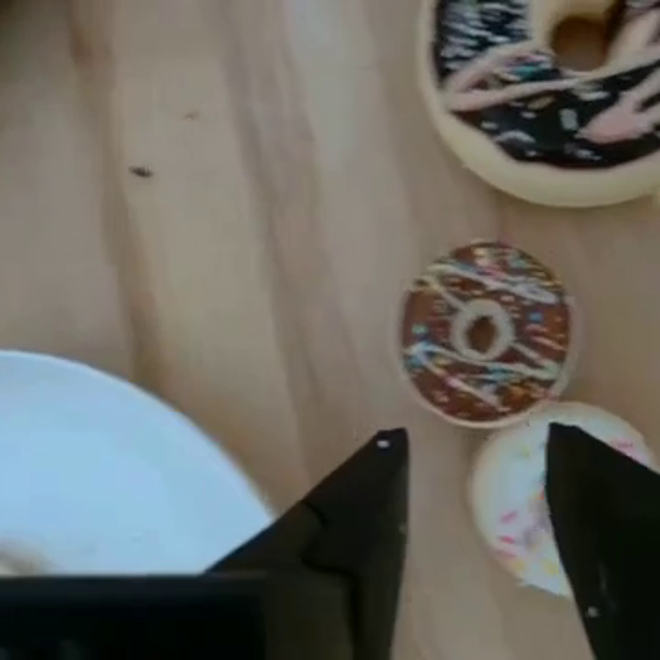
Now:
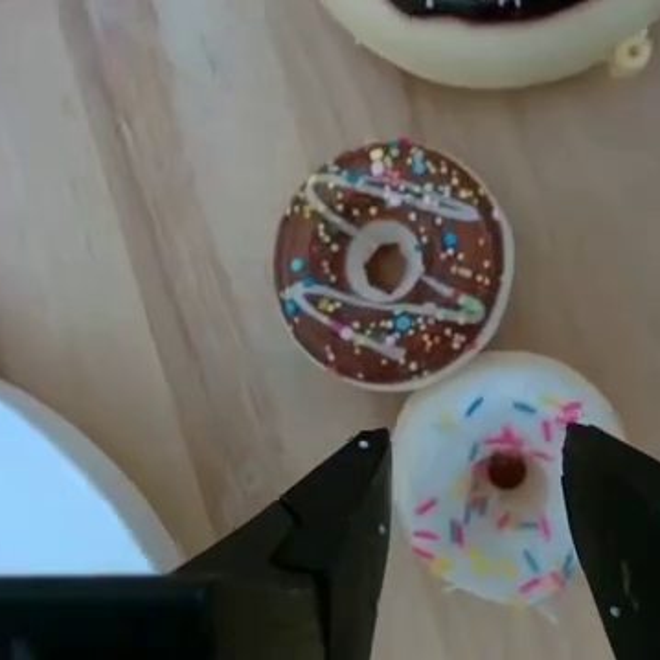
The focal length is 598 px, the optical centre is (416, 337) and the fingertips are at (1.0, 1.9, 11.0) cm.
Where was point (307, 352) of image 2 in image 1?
[421, 395]
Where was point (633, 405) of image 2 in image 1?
out of view
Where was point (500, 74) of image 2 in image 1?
[576, 199]
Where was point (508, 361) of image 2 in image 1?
[571, 409]
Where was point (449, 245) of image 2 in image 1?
[534, 321]
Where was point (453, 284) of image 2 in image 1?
[536, 349]
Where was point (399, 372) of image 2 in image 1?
[491, 413]
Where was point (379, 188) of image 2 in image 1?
[484, 276]
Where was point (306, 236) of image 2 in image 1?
[426, 308]
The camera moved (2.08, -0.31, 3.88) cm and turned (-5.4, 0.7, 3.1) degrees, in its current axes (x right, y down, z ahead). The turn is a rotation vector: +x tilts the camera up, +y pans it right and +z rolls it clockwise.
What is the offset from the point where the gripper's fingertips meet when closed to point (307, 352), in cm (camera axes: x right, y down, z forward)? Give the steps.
Same point in image 1: (421, 395)
Lens distortion: small
With the camera's turn undone = (421, 395) rotated by (5.4, -0.7, -3.1) degrees = (415, 338)
Parallax in x = 415 − 307 = 108 px
Pixels from centre = 415 − 416 = -1 px
Depth = (focal length × move right − pixels from centre × move ahead) / parallax = (598 × 2.08 − (-1) × 3.88) / 108 = (1243.84 − (-3.88)) / 108 = 1247.72 / 108 = 11.6 cm
Right of the camera = (x − centre x) × depth / focal length = (307 − 416) × 11.6 / 598 = -2.1 cm
Down from the camera = (y − centre y) × depth / focal length = (352 − 337) × 11.6 / 598 = 0.3 cm
From the fingertips = (right, down, depth) − fingertips = (-2.1, 0.3, 11.6) − (1.0, 1.9, 11.0) = (-3.1, -1.6, 0.6) cm
Would the fingertips close on that exact spot? maybe
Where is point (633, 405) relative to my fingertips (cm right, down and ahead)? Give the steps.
Same point in image 1: out of view, so can't triangulate
Depth by eye ≈ 12.9 cm
Right of the camera = (x − centre x) × depth / focal length = (633 − 416) × 12.9 / 598 = 4.7 cm
Down from the camera = (y − centre y) × depth / focal length = (405 − 337) × 12.9 / 598 = 1.5 cm
From the fingertips = (right, down, depth) − fingertips = (4.7, 1.5, 12.9) − (1.0, 1.9, 11.0) = (3.7, -0.4, 1.9) cm
Would the fingertips close on that exact spot? no
